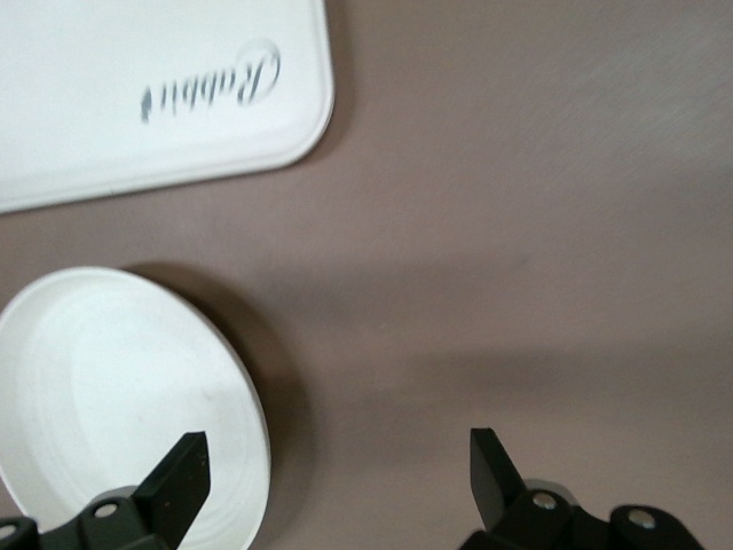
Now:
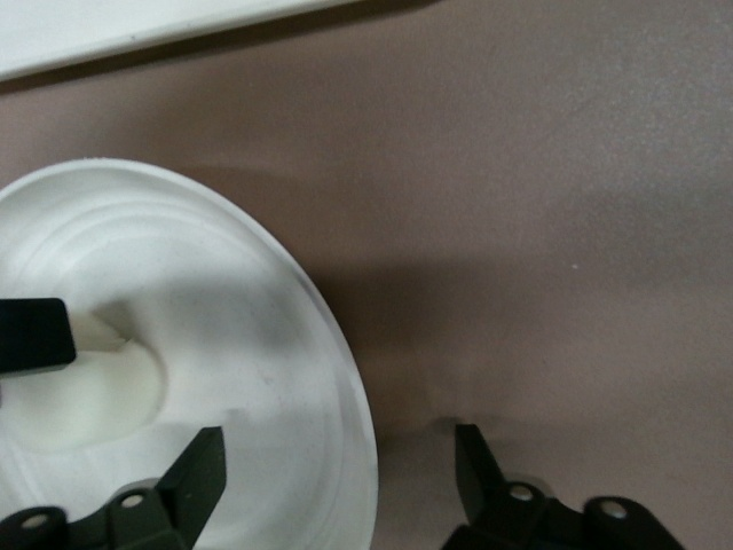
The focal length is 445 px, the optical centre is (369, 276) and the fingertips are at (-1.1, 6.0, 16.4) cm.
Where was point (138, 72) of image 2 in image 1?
[108, 206]
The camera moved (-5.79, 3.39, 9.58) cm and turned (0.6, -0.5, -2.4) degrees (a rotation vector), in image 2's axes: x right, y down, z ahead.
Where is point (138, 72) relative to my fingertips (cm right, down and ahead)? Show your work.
Match in image 1: (108, 206)
Lens distortion: small
Corrected for the turn = (108, 206) rotated by (-0.6, 0.5, 2.4) degrees = (117, 200)
Disparity in y = 200 - 72 = 128 px
Pixels from centre = 200 - 276 = -76 px
Depth = (focal length * move down - pixels from centre * move ahead) / disparity = (445 * 3.39 - (-76) * 9.58) / 128 = (1508.55 - (-728.08)) / 128 = 2236.63 / 128 = 17.5 cm
Right of the camera = (x - centre x) * depth / focal length = (138 - 369) * 17.5 / 445 = -9.1 cm
Down from the camera = (y - centre y) * depth / focal length = (72 - 276) * 17.5 / 445 = -8.0 cm
Offset = (right, down, depth) - fingertips = (-9.1, -8.0, 17.5) - (-1.1, 6.0, 16.4) = (-8.0, -14.0, 1.1) cm
Would closing now pinch that exact spot? no
